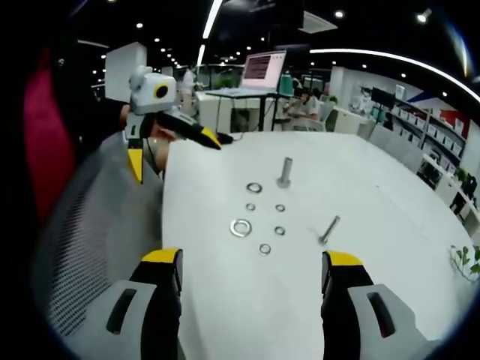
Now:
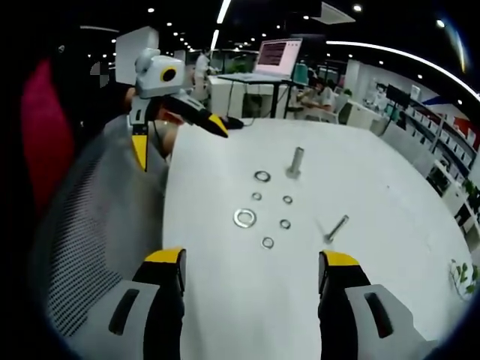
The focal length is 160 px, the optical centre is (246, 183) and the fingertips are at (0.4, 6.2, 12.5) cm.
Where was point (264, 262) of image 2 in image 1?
[261, 268]
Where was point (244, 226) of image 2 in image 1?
[241, 235]
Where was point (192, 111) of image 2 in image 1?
[185, 126]
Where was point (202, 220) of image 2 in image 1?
[200, 231]
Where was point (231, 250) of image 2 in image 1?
[229, 259]
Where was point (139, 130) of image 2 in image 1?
[134, 144]
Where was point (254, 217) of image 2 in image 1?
[249, 227]
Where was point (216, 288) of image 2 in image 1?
[215, 293]
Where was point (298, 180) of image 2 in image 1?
[289, 189]
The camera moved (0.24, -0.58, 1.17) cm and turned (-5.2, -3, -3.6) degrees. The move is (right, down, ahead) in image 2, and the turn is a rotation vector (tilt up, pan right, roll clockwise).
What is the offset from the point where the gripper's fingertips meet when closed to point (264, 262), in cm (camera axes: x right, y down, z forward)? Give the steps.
In image 1: (261, 268)
Lens distortion: too large to triangulate
Estimated depth ~ 19.4 cm
Right of the camera ~ 2.4 cm
Down from the camera ~ 10.5 cm
Offset = (right, down, depth) - fingertips = (2.4, 10.5, 19.4) - (0.4, 6.2, 12.5) = (2.0, 4.3, 6.9) cm
Between the fingers? no
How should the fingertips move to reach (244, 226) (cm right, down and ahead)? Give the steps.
In image 1: (241, 235)
Lens distortion: small
Corrected for the turn = (241, 235) rotated by (5.2, 3, 3.6) degrees = (247, 219)
Disparity in y = 219 - 226 = -7 px, too small to triangulate
Estimated depth ~ 23.5 cm
Right of the camera ~ -0.2 cm
Down from the camera ~ 6.5 cm
Offset = (right, down, depth) - fingertips = (-0.2, 6.5, 23.5) - (0.4, 6.2, 12.5) = (-0.6, 0.3, 11.0) cm
Between the fingers? no
